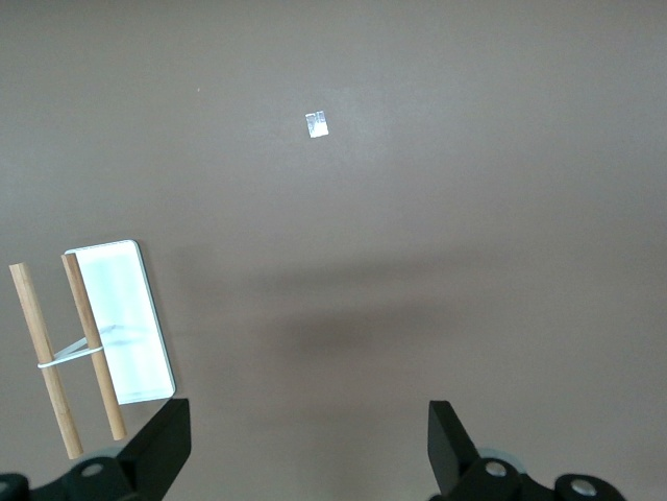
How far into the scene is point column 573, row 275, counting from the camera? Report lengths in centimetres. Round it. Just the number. 55
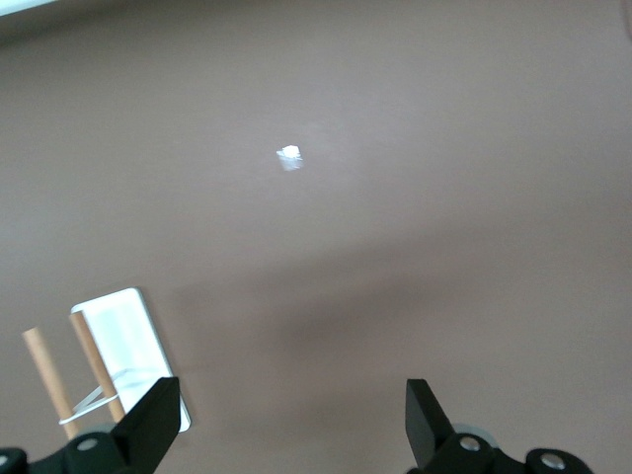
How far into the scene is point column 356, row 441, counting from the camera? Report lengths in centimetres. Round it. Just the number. 60
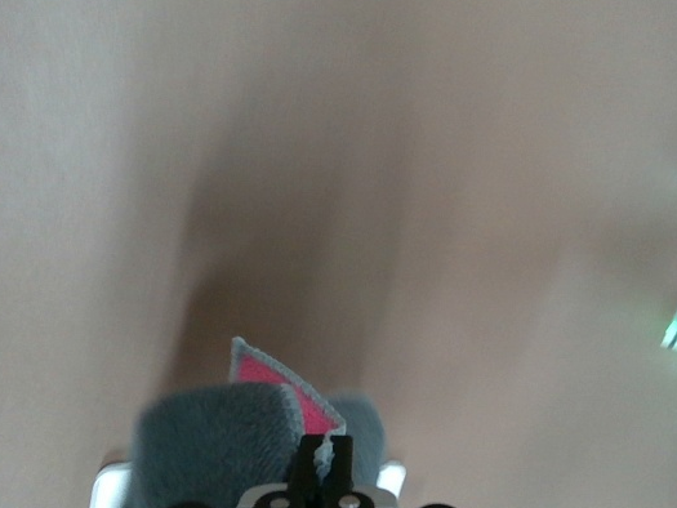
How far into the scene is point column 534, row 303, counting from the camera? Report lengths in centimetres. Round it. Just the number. 44
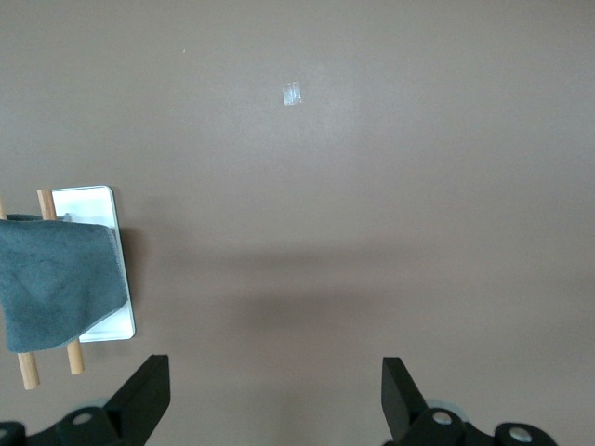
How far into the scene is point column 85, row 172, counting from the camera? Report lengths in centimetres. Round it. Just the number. 53
